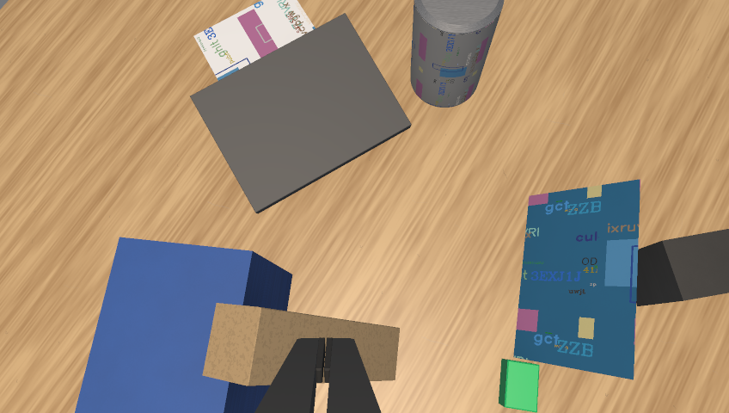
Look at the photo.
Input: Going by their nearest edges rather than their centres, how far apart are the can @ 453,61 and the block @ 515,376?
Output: About 230 mm
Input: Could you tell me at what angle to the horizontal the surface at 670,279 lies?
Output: About 89 degrees
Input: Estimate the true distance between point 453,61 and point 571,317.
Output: About 218 mm
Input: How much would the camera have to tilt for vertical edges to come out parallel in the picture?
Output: About 74 degrees
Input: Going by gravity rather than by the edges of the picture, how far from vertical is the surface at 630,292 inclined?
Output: About 39 degrees
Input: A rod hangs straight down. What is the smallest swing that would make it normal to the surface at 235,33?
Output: About 0 degrees
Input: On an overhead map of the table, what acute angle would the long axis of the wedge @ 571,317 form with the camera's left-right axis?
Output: About 80 degrees
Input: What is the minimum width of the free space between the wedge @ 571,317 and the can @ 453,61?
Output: About 107 mm
